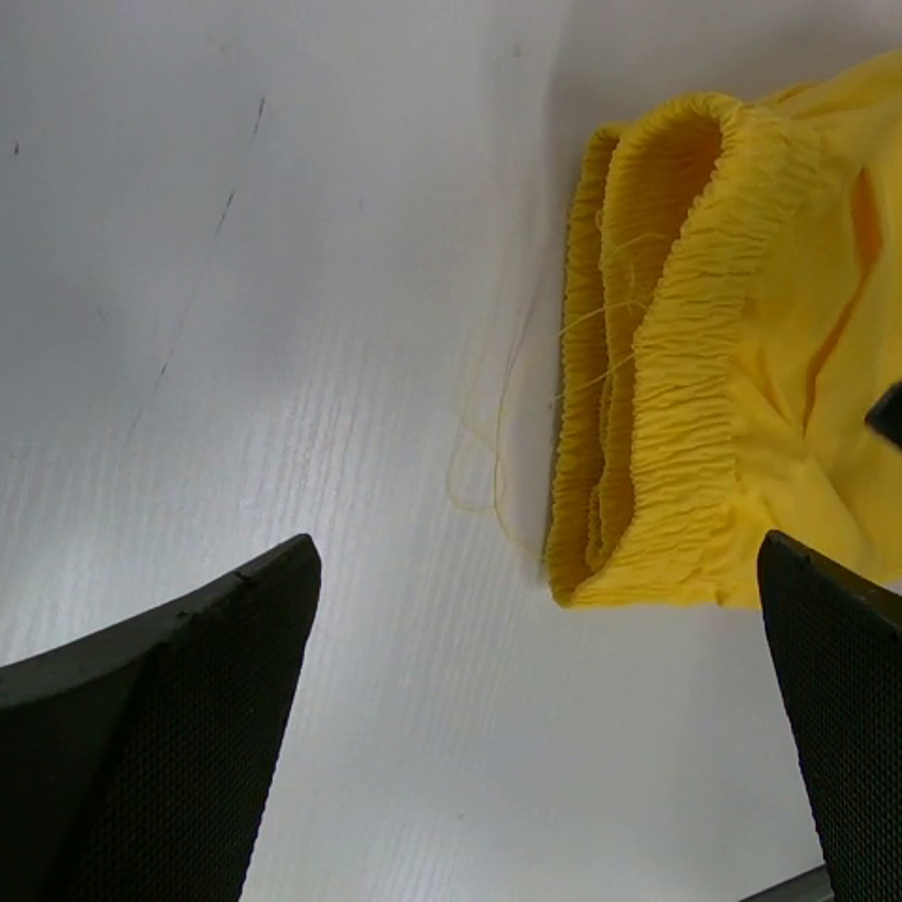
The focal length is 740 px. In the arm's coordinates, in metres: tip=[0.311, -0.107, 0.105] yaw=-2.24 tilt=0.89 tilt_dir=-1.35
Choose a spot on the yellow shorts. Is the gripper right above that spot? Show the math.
Yellow shorts: at (684, 433)
Where the gripper would land: (349, 461)
Offset right in the picture ≈ 0.100 m
Offset up in the picture ≈ 0.003 m
Picture right, in the arm's axes = (cos(yaw), sin(yaw)) = (cos(-2.24), sin(-2.24)) = (-0.620, -0.784)
Picture up, in the arm's axes = (-sin(yaw), cos(yaw)) = (0.784, -0.620)
Move = offset right * picture right + offset up * picture up = 0.100 * (-0.620, -0.784) + 0.003 * (0.784, -0.620) = (-0.060, -0.080) m
New position = tip + move = (0.311, -0.107) + (-0.060, -0.080) = (0.251, -0.187) m
Distance to move = sqrt((-0.060)^2 + (-0.080)^2) = 0.100 m
Lined up (within 0.02 m)? 0.100 >= 0.02, so no
